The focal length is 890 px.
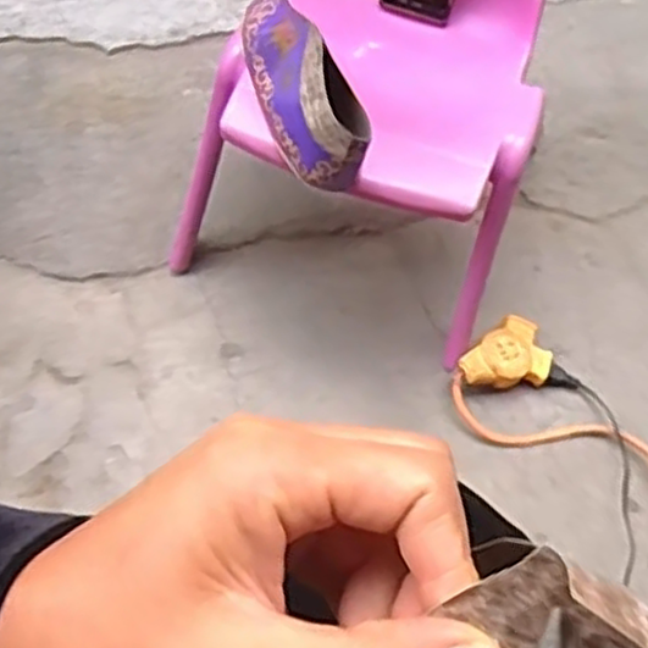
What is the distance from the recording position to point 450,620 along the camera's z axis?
203mm

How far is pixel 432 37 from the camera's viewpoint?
2.941 feet

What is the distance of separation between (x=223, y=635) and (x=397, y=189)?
24.91 inches

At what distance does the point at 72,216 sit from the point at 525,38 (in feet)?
1.81

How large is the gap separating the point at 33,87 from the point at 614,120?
748 mm

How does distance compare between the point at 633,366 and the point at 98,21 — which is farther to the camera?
the point at 98,21

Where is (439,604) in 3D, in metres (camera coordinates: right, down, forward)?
(0.026, 0.062, 0.206)

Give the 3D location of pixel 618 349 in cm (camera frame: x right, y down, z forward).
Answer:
(32.3, 2.6, 100.1)

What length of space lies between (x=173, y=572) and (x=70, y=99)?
1012mm

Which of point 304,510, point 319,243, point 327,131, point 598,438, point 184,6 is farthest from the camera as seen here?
point 184,6

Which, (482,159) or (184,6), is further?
(184,6)

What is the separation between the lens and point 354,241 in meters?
1.05

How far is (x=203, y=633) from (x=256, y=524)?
0.03 m

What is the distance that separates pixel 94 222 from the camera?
1.05 metres

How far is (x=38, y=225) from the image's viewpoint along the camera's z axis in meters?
1.04

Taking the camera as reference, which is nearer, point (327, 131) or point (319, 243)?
point (327, 131)

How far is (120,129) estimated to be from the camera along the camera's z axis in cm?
109.1

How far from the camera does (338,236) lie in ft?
3.46

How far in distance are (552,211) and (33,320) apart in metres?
0.62

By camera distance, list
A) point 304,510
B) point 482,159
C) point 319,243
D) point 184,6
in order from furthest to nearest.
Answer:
point 184,6, point 319,243, point 482,159, point 304,510

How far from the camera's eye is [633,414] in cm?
96.8

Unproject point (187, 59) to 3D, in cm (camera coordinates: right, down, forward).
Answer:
(-17.7, -34.2, 112.7)

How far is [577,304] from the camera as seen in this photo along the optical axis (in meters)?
1.02
